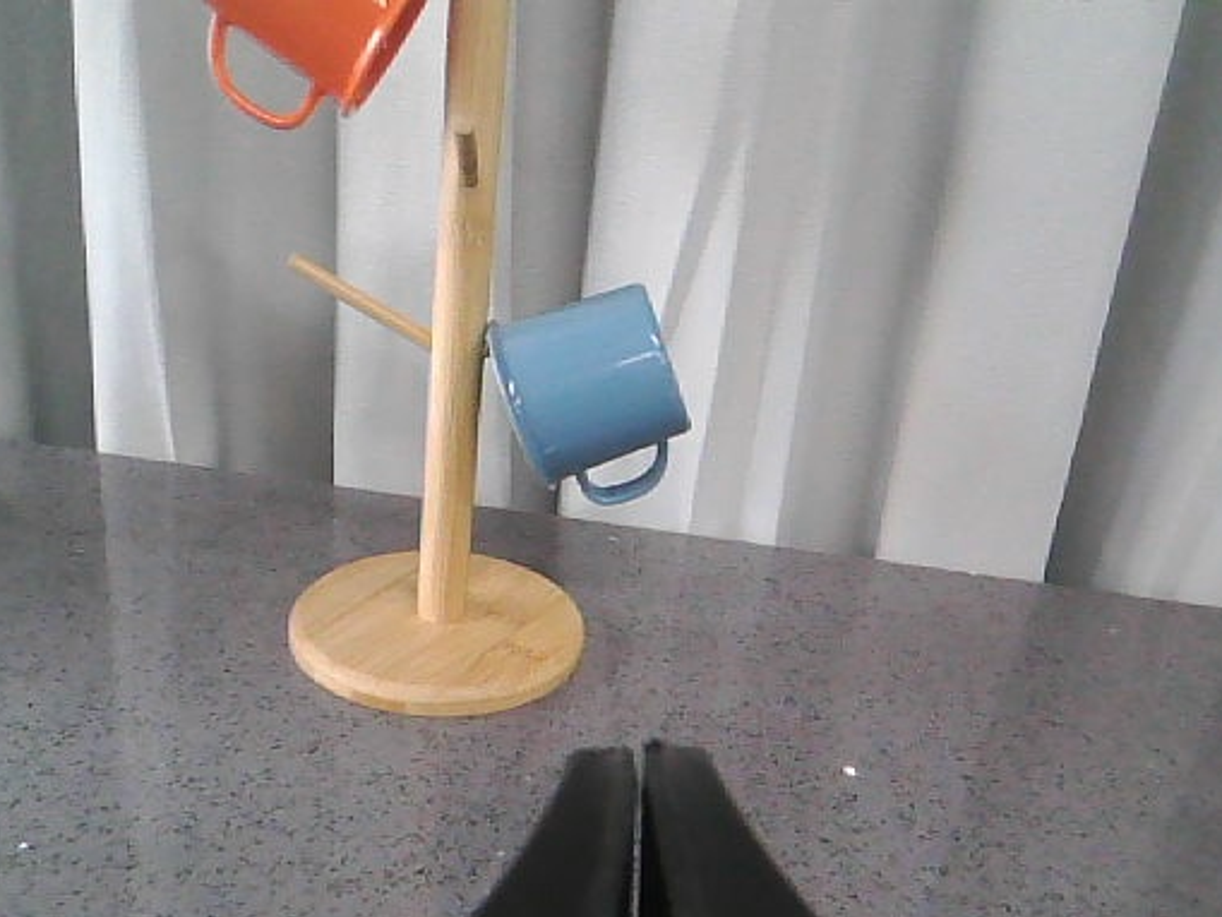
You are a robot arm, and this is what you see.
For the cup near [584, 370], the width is 6.7 centimeters.
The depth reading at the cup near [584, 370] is 46.5 centimeters.
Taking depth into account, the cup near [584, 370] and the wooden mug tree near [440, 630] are 14.0 centimeters apart.
